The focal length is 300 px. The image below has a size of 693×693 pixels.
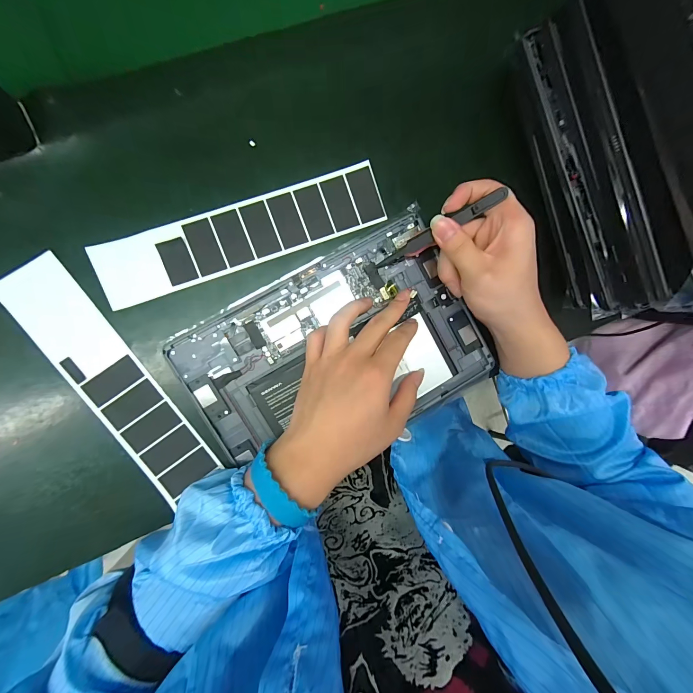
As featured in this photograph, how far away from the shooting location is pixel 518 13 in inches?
10.69

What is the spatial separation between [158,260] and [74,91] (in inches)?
5.96

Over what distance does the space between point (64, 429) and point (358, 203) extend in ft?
1.130

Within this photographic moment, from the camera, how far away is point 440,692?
0.140m

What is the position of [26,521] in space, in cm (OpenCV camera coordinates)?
(-29.2, 16.0, 27.7)

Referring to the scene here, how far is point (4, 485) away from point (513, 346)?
1.551ft

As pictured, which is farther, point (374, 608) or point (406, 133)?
point (406, 133)

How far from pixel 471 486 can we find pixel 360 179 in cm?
29.8

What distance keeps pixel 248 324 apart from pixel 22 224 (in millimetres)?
213

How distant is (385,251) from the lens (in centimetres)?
27.9

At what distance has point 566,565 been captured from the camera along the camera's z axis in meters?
0.167

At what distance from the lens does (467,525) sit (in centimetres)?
21.9

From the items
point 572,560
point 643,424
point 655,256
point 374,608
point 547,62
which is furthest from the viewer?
point 643,424

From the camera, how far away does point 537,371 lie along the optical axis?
275mm

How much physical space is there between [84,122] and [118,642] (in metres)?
0.398

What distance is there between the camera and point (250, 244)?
0.942ft

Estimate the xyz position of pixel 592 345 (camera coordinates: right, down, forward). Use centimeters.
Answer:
(46.8, -0.1, 57.8)

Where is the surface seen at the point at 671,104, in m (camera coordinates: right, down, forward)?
(0.208, -0.155, 0.194)

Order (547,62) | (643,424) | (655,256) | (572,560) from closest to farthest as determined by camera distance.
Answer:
1. (572,560)
2. (655,256)
3. (547,62)
4. (643,424)

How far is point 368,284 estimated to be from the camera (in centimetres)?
27.9

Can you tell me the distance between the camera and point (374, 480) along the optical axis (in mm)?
308

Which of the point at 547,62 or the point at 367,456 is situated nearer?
the point at 367,456

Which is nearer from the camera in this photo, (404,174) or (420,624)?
(420,624)
